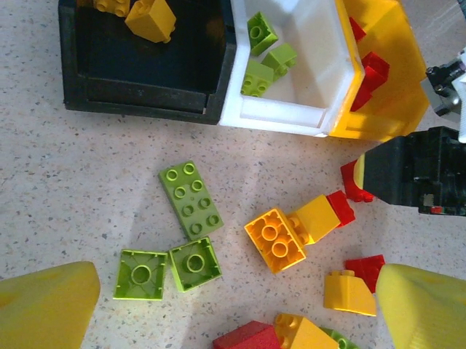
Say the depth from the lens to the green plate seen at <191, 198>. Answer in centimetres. around 23.6cm
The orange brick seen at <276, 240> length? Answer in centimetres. around 4.9cm
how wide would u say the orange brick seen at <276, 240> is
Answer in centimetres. around 3.5cm
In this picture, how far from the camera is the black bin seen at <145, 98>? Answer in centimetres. around 22.2cm
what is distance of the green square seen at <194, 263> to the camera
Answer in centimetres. around 21.3cm
